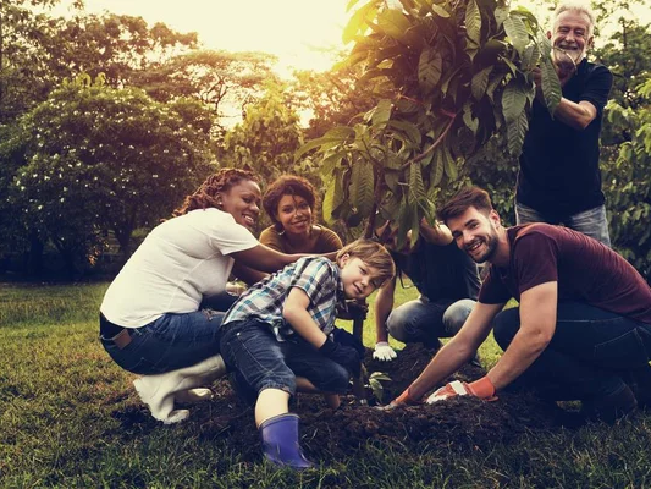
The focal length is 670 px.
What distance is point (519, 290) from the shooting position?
3.18m

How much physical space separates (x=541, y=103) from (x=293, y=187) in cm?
160

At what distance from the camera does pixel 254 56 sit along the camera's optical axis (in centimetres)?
2859

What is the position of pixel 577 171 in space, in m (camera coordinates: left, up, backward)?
(-1.46, 0.42, -3.91)

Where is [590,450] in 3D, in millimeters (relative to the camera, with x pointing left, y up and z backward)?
(-1151, -893, -2929)

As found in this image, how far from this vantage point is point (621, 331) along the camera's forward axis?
129 inches

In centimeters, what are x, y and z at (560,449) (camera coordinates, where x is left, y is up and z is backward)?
(-103, -90, -297)

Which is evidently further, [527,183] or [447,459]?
[527,183]

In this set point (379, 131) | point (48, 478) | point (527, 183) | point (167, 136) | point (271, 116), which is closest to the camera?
point (48, 478)

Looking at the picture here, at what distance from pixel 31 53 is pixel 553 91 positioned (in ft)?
56.0

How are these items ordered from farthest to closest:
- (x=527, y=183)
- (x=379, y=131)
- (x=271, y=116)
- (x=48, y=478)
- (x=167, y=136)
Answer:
1. (x=167, y=136)
2. (x=271, y=116)
3. (x=527, y=183)
4. (x=379, y=131)
5. (x=48, y=478)

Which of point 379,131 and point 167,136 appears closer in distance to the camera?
point 379,131

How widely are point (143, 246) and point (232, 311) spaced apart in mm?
678

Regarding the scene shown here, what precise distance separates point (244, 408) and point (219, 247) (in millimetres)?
889

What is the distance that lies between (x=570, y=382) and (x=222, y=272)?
1.89 metres

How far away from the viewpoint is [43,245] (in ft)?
62.9

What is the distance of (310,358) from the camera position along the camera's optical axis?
3.39m

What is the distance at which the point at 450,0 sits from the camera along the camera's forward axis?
3217 mm

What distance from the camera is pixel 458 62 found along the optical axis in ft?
10.7

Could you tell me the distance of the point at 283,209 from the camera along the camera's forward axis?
14.4ft

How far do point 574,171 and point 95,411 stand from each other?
310cm

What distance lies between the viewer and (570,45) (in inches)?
143

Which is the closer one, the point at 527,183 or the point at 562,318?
the point at 562,318
